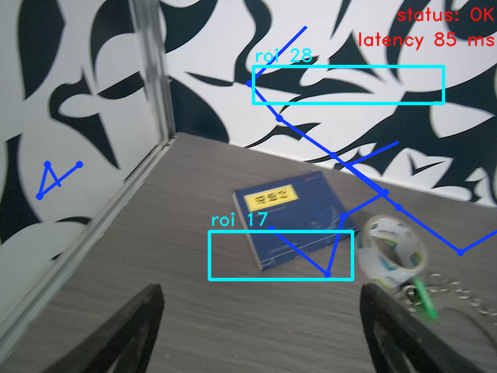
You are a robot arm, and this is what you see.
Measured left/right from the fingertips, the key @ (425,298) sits 9.2 inches right.
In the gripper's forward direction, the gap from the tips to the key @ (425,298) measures 4.9 inches.
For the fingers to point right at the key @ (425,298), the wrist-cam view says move down.
